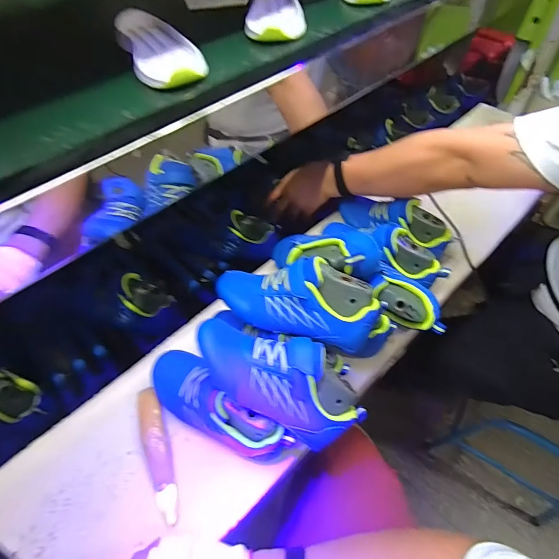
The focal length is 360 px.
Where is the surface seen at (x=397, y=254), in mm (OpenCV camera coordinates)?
(185, -39, 563)

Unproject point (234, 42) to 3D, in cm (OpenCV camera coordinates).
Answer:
(-6.4, -33.9, 51.7)

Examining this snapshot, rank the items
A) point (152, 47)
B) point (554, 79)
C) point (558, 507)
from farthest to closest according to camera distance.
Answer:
point (558, 507) > point (554, 79) > point (152, 47)

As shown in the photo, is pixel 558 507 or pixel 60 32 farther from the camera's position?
pixel 558 507

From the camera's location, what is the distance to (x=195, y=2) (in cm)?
23.5

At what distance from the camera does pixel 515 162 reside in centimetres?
45.3

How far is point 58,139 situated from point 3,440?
0.447 metres

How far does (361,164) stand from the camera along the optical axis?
0.585 metres

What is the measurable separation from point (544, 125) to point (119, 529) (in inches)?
27.87

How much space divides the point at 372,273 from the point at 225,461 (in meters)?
0.325

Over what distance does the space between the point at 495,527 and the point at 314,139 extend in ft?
3.739

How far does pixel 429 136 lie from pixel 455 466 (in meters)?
1.006

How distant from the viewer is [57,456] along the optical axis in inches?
18.72

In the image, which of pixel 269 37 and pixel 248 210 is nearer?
pixel 269 37

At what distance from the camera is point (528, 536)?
95.1 cm

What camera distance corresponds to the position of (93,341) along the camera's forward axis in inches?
25.88

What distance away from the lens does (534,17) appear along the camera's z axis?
0.842 metres

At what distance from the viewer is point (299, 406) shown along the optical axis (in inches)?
16.04

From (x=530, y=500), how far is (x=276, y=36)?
51.40 inches

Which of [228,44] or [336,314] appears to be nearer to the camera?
[336,314]

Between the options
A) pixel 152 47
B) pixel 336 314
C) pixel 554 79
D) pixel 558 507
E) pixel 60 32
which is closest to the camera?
pixel 336 314

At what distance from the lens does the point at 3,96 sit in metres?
0.677

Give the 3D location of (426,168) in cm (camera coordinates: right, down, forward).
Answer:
(21.5, -16.2, 52.5)
